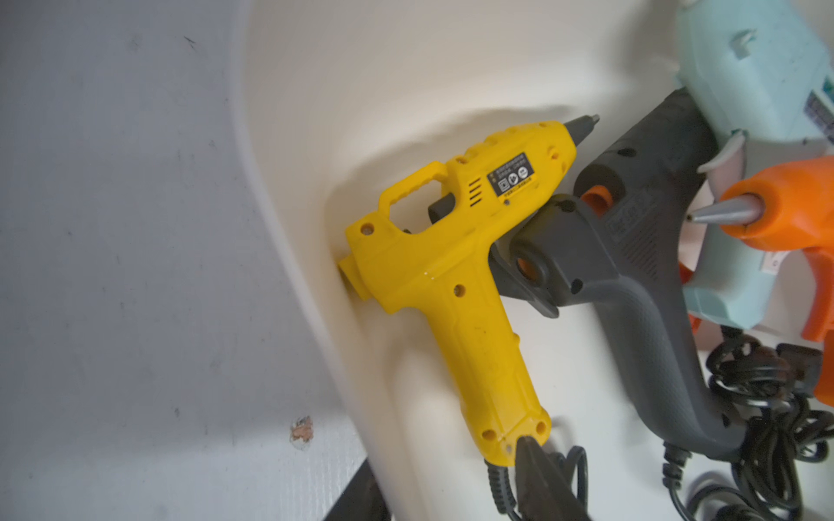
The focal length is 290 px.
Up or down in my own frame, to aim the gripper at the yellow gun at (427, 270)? up
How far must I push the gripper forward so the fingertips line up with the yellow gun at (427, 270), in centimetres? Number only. 2.6
